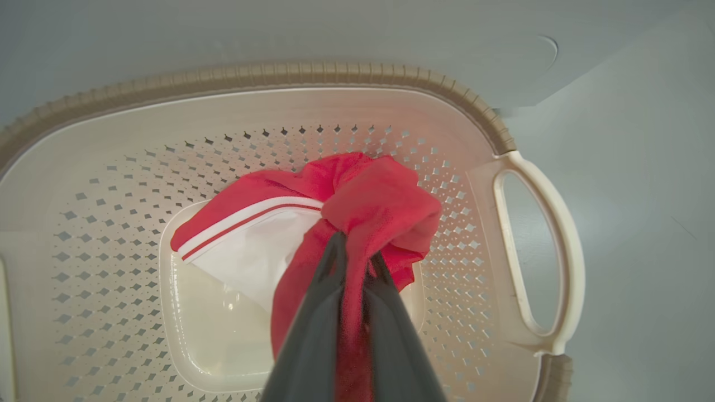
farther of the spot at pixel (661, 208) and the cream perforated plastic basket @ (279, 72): spot at pixel (661, 208)
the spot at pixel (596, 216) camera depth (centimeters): 34
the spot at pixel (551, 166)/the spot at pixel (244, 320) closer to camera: spot at pixel (244, 320)
